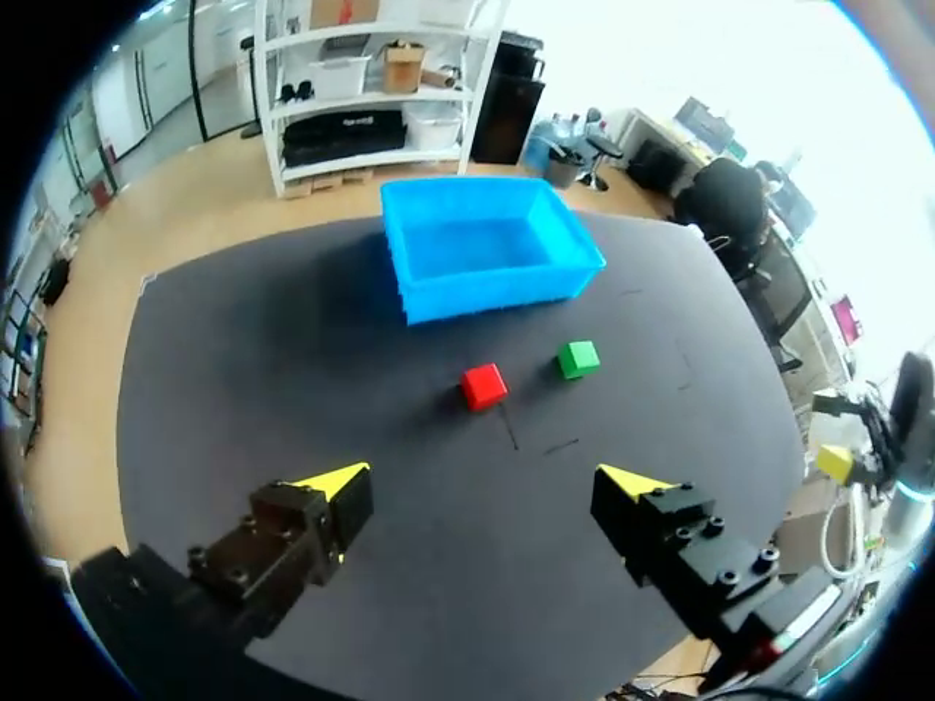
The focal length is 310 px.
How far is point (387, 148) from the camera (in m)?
1.356
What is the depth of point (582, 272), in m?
0.319
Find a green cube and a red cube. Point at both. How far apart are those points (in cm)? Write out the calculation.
Green cube: pixel (579, 358), depth ~ 30.3 cm
Red cube: pixel (482, 386), depth ~ 26.5 cm
Offset across the image ~ 10.1 cm
Depth offset = 30.3 - 26.5 = 3.8 cm
Straight-line distance = sqrt(offset across the image**2 + depth offset**2) = sqrt(10.1**2 + 3.8**2) = 10.8 cm
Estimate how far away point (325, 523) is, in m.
0.070
